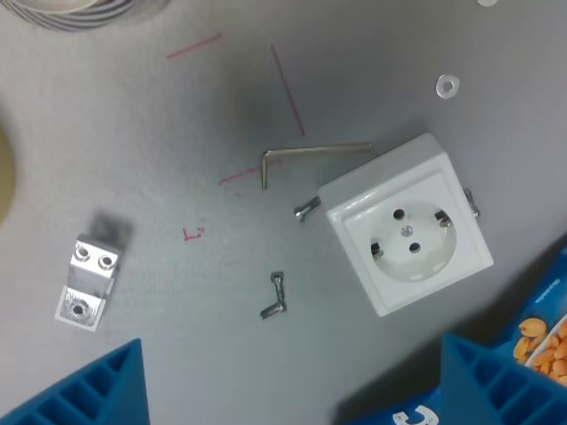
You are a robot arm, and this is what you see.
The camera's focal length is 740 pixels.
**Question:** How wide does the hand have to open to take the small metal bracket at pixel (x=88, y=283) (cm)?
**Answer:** Approximately 2.2cm.

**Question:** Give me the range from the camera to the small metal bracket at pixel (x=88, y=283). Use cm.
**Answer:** Approximately 38.2cm.

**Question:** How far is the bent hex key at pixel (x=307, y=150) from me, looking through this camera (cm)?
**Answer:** Approximately 38.2cm.

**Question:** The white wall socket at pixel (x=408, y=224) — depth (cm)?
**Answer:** Approximately 36.6cm.

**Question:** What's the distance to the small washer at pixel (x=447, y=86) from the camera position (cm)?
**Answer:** Approximately 37.2cm.

